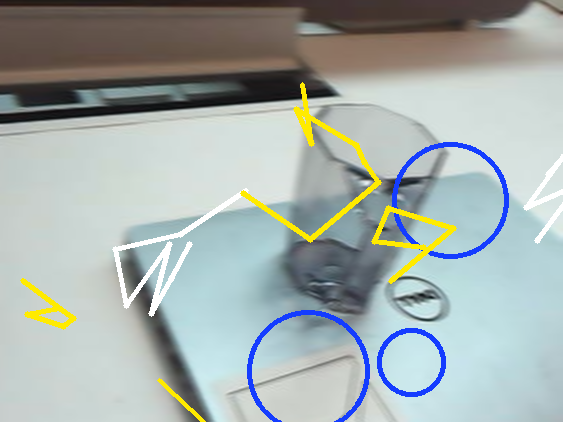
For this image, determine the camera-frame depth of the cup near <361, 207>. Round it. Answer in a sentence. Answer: The depth at the cup near <361, 207> is 35cm.
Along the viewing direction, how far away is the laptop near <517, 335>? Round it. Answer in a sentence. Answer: Looking through the camera, the laptop near <517, 335> is about 42cm away.
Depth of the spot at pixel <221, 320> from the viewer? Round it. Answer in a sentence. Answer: The photo places the spot at pixel <221, 320> at a depth of 38cm.
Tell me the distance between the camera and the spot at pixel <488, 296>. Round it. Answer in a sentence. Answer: In this image, the depth of the spot at pixel <488, 296> is roughly 45cm.
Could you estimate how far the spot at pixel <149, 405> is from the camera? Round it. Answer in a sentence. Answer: The range from the camera to the spot at pixel <149, 405> is 35cm.
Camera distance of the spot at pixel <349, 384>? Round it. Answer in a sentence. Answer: Measured from the camera, the spot at pixel <349, 384> is 36cm away.
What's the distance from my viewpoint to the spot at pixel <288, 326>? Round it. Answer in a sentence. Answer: The distance from the camera to the spot at pixel <288, 326> is 39cm.
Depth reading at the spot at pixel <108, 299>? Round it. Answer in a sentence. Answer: The range from the camera to the spot at pixel <108, 299> is 41cm.
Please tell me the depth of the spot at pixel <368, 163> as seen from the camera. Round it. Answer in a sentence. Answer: The distance from the camera to the spot at pixel <368, 163> is 41cm.
